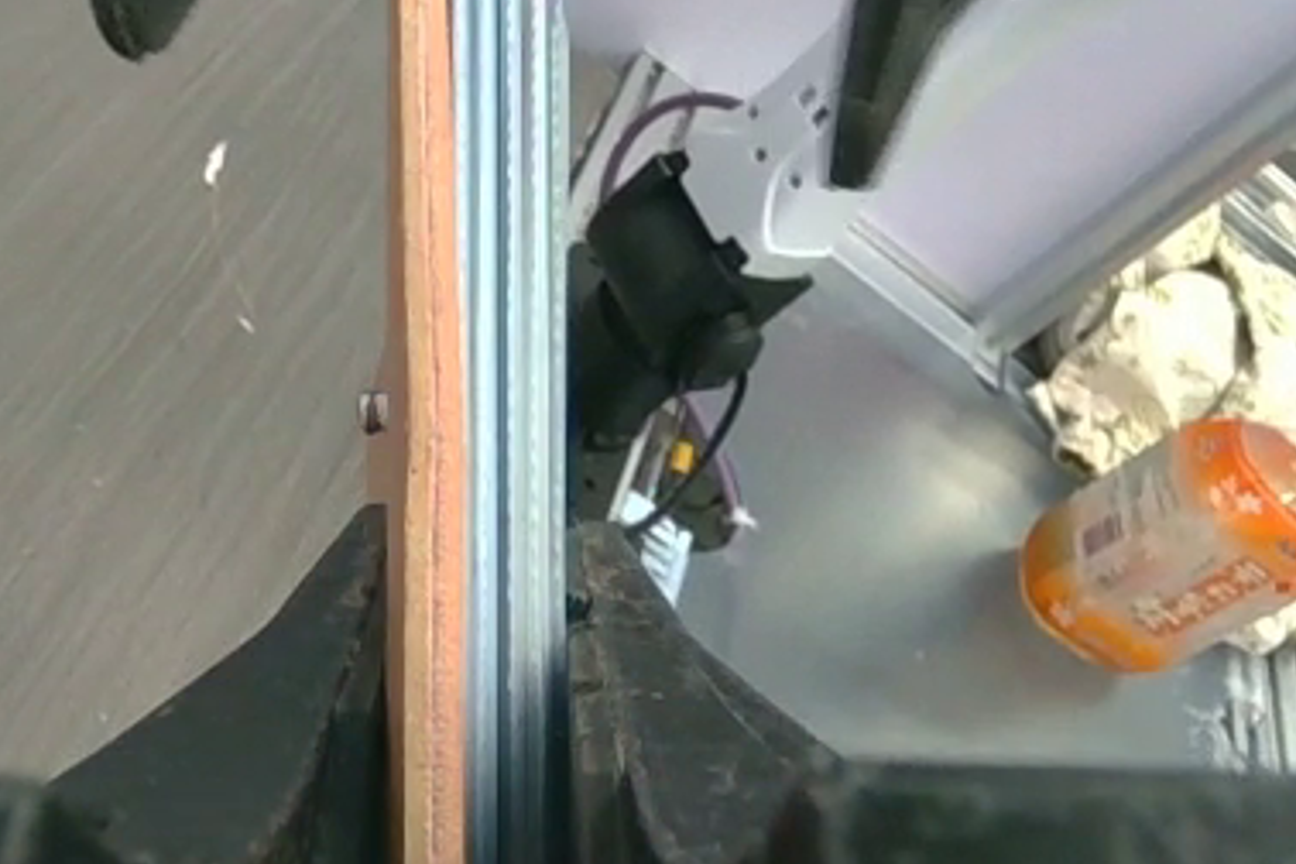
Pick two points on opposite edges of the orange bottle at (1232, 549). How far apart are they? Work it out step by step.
True span ≈ 10.2 cm
Opposite edges: (1174, 436), (1266, 615)
Apparent span = √((1266 - 1174)² + (615 - 436)²) = 201 px
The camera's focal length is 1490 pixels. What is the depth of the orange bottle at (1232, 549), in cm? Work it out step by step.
Depth = focal length × true span / apparent span = 1490 × 10.2 / 201 = 75.6 cm
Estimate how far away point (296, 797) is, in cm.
7.5
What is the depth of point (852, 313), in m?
0.911
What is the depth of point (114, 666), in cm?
51.7
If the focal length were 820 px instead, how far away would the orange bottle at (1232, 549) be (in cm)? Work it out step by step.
Depth = focal length × true span / apparent span = 820 × 10.2 / 201 = 41.6 cm
